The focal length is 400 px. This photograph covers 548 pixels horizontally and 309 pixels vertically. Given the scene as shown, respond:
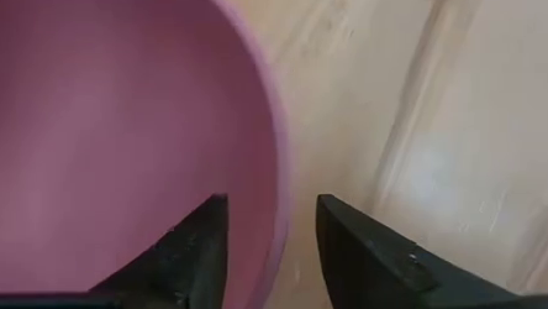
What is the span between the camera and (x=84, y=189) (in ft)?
0.519

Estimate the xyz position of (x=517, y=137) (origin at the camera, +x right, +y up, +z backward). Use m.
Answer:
(0.091, 0.006, -0.159)

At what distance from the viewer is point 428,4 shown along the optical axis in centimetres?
16.8

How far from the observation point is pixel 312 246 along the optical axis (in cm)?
16.1

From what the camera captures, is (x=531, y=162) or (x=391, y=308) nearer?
(x=391, y=308)

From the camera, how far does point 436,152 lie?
161mm

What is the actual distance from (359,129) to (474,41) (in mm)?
57

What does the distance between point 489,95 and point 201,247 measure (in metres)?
0.137

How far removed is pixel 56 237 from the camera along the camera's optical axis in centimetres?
15.4

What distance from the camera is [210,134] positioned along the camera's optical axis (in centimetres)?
14.6

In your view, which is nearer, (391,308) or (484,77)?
(391,308)

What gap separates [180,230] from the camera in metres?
0.080

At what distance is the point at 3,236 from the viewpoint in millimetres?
147

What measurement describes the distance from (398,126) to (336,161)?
28 millimetres

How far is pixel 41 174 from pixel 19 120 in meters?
0.024

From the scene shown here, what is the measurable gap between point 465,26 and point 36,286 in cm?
19.7

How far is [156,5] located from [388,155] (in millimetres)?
103

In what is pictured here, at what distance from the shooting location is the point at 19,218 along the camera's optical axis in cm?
15.2

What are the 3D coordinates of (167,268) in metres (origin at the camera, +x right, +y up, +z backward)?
(-0.017, -0.018, -0.064)

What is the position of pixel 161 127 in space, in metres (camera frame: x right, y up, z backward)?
(-0.045, 0.011, -0.155)

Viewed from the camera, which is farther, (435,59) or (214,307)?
(435,59)
